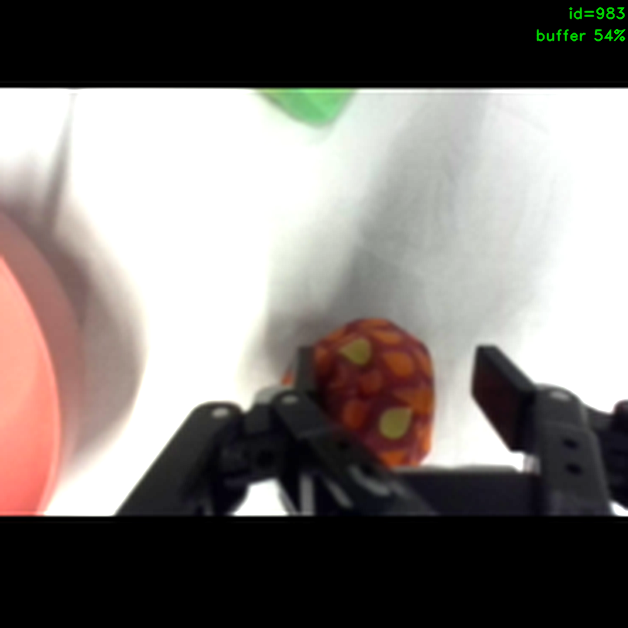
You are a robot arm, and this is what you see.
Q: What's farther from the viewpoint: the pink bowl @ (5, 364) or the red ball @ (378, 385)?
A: the pink bowl
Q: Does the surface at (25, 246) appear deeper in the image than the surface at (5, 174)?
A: no
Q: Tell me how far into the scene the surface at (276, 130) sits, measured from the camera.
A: about 6.7 in
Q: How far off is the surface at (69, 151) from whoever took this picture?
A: about 6.6 in
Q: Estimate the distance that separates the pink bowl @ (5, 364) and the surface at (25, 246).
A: about 2.7 in
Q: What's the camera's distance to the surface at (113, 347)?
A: about 7.3 in
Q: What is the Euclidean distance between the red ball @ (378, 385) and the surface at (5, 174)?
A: about 6.7 in
